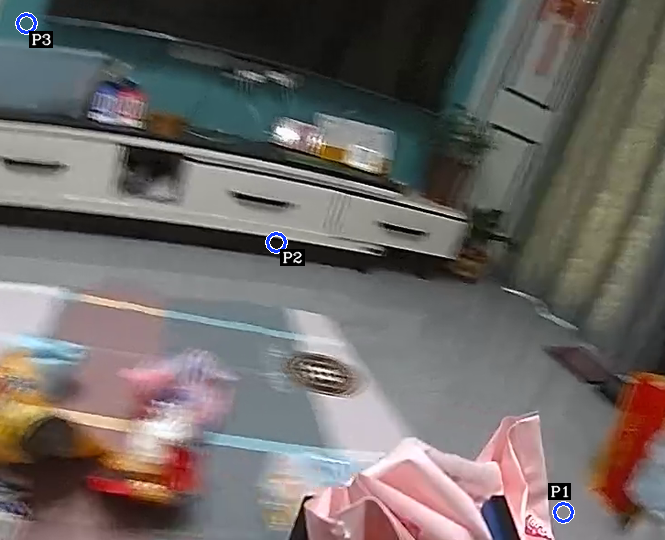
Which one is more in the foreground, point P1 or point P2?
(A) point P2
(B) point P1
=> B
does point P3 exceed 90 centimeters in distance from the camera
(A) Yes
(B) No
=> A
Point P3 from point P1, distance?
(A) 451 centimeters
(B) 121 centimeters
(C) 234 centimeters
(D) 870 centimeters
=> C
